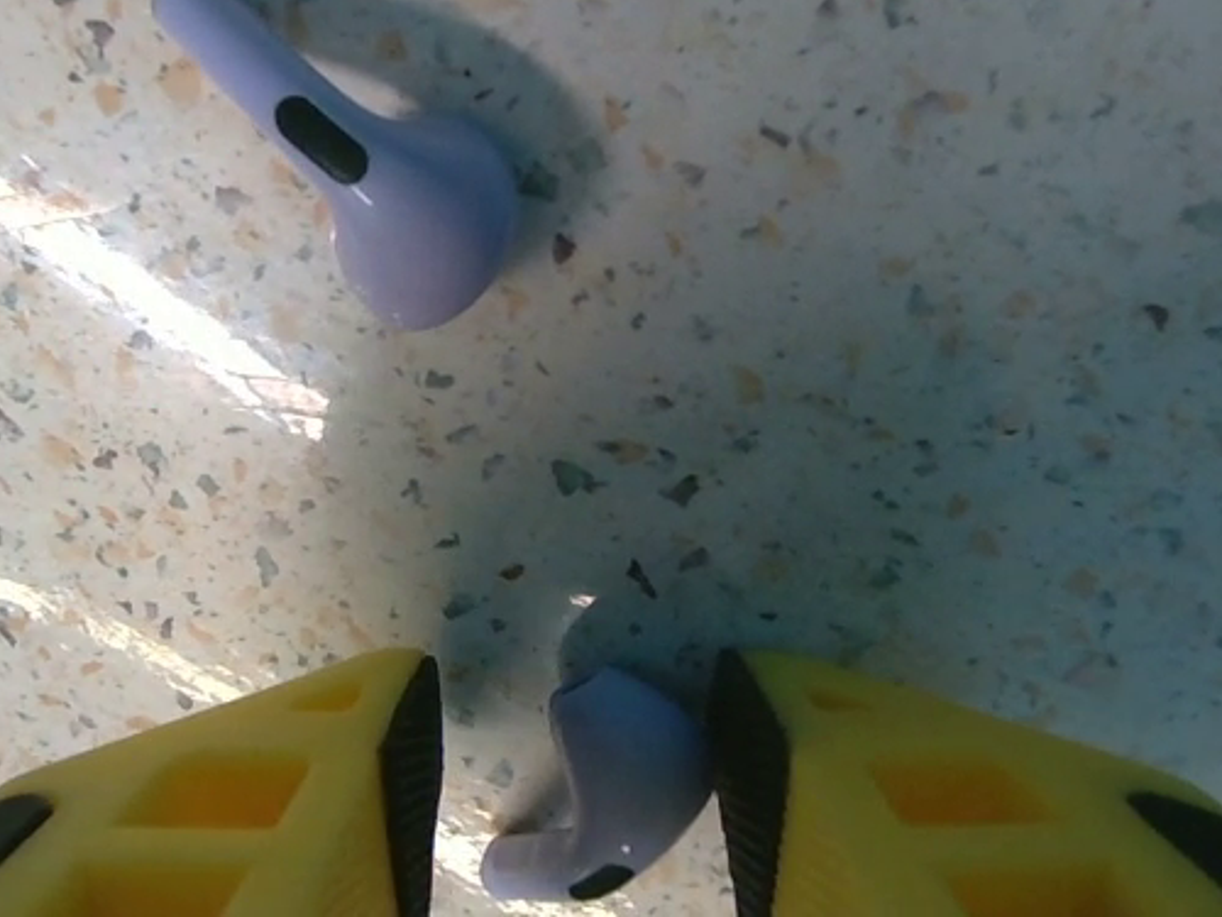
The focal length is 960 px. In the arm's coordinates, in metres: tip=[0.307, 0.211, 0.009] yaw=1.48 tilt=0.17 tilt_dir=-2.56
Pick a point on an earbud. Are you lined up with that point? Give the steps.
Earbud: at (419, 189)
Going straight down, the gripper lands at: (579, 695)
Gap right in the picture ≈ -0.009 m
Gap up in the picture ≈ 0.051 m
Picture right, in the arm's axes = (cos(yaw), sin(yaw)) = (cos(1.48), sin(1.48)) = (0.091, 0.996)
Picture up, in the arm's axes = (-sin(yaw), cos(yaw)) = (-0.996, 0.091)
Move = gap right × picture right + gap up × picture up = -0.009 × (0.091, 0.996) + 0.051 × (-0.996, 0.091) = (-0.052, -0.004) m
New position = tip + move = (0.307, 0.211) + (-0.052, -0.004) = (0.255, 0.207) m
Distance to move = √((-0.052)² + (-0.004)²) = 0.052 m
Lined up (within 0.02 m)? 0.052 ≥ 0.02, so no
